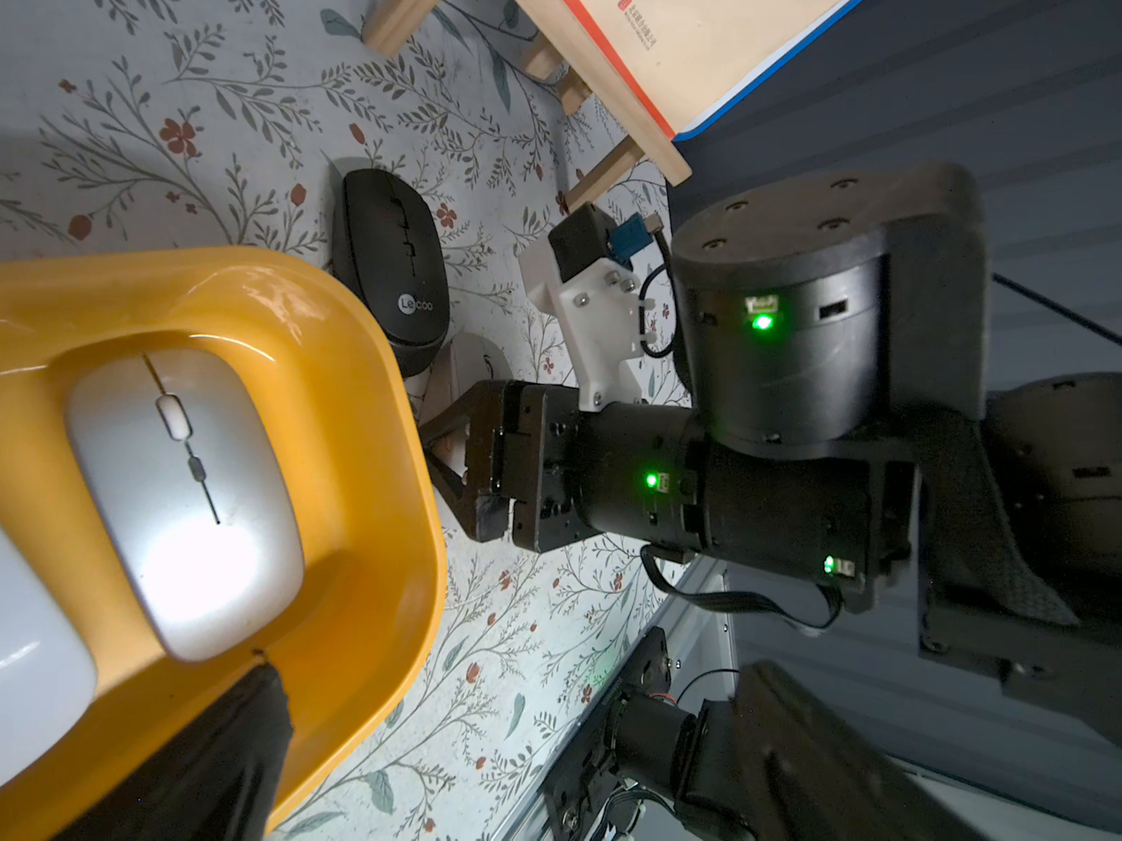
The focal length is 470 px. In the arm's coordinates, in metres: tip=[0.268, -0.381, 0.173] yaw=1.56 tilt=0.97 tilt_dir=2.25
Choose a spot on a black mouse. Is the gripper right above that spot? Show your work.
Black mouse: pixel (393, 264)
Where the gripper would land: (255, 579)
Error right in the picture ~ 0.055 m
Error up in the picture ~ 0.131 m
Picture right, in the arm's axes = (cos(yaw), sin(yaw)) = (cos(1.56), sin(1.56)) = (0.011, 1.000)
Picture up, in the arm's axes = (-sin(yaw), cos(yaw)) = (-1.000, 0.011)
Move = error right * picture right + error up * picture up = 0.055 * (0.011, 1.000) + 0.131 * (-1.000, 0.011) = (-0.130, 0.056) m
New position = tip + move = (0.268, -0.381) + (-0.130, 0.056) = (0.138, -0.325) m
Distance to move = sqrt((-0.130)**2 + 0.056**2) = 0.142 m
Lined up (within 0.02 m)? 0.142 >= 0.02, so no
